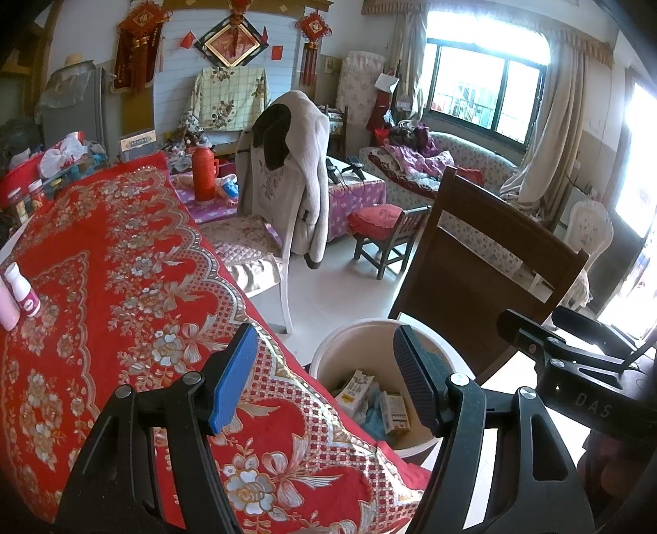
### Given pixel (x=468, y=194) and pixel (x=231, y=284), return the one closer to the camera.
pixel (x=231, y=284)

### So which is further, pixel (x=458, y=74) or pixel (x=185, y=327)?
pixel (x=458, y=74)

### Compare the depth of pixel (x=206, y=343) and pixel (x=405, y=256); which is closer to the camera?
pixel (x=206, y=343)

### What's the distance from my viewpoint to pixel (x=234, y=322) in mm?
338

### Estimate, in the real 3D scene, the distance from pixel (x=468, y=194) to pixel (x=231, y=284). (in mm)
545

